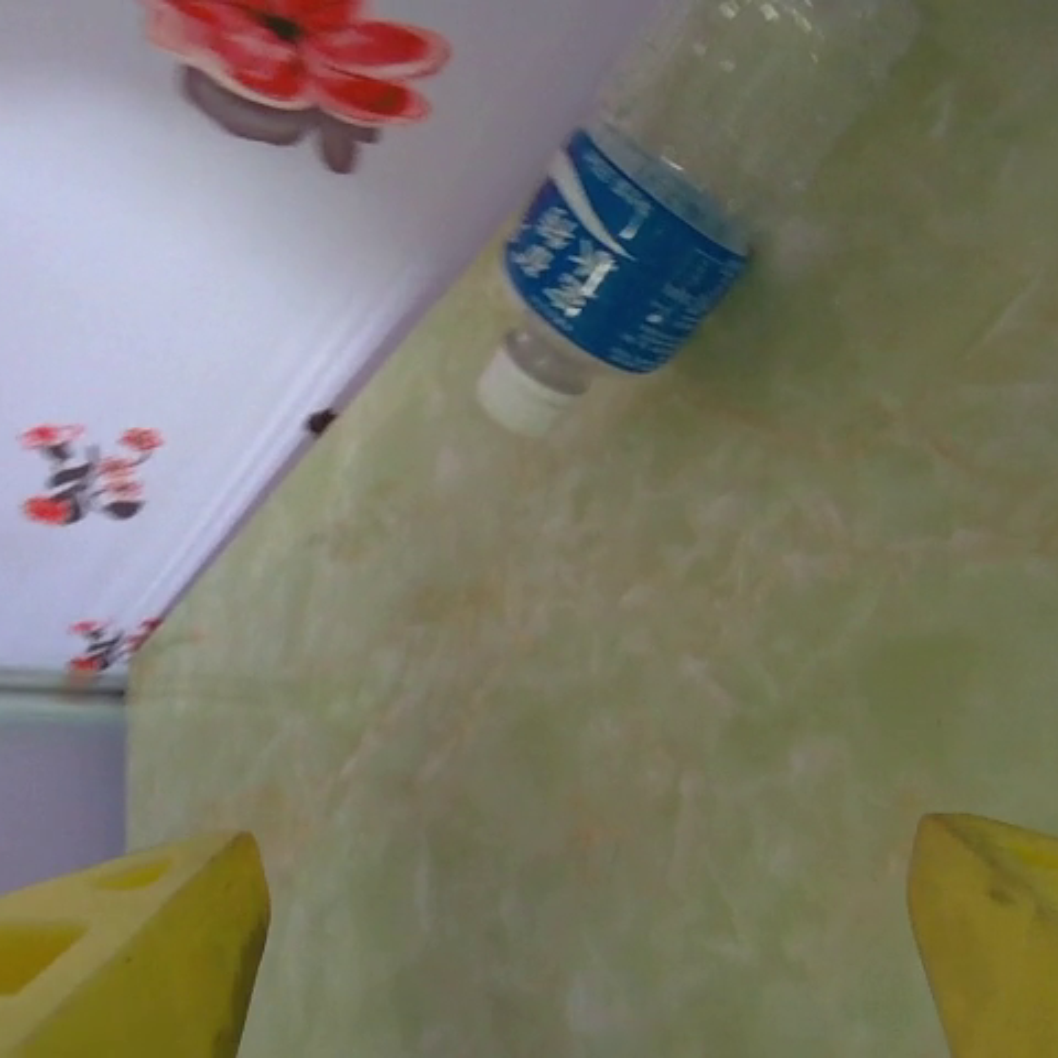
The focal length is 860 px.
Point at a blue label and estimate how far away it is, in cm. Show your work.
Position in the image: (620, 254)
Opposite edges: (539, 193), (703, 316)
Span in the image = √((703 − 539)² + (316 − 193)²) = 205 px
True span ≈ 6.0 cm
Distance = focal length × true span ÷ span in the image = 860 × 6.0 ÷ 205 = 25.2 cm
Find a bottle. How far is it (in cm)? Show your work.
Position in the image: (713, 133)
Opposite edges: (593, 124), (748, 247)
Span in the image = √((748 − 593)² + (247 − 124)²) = 198 px
True span ≈ 5.7 cm
Distance = focal length × true span ÷ span in the image = 860 × 5.7 ÷ 198 = 24.8 cm
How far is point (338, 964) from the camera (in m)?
0.390
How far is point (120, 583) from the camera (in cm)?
60.6
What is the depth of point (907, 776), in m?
0.208
